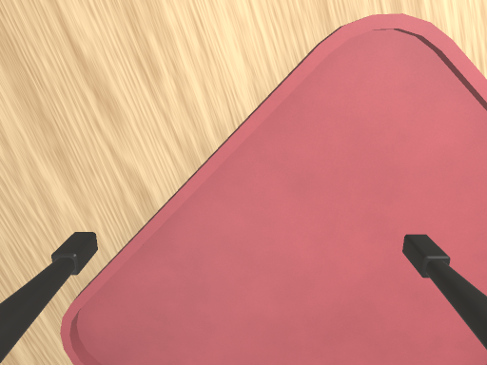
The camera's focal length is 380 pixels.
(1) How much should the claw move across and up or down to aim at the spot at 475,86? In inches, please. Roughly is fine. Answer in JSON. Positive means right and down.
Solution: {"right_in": 4, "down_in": -2}
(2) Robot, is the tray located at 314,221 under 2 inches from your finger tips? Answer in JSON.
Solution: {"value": false}
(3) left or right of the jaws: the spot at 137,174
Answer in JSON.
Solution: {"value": "left"}
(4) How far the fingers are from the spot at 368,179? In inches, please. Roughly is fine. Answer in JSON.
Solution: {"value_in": 4}
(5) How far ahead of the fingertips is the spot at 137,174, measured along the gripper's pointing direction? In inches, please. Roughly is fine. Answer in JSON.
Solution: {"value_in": 4}
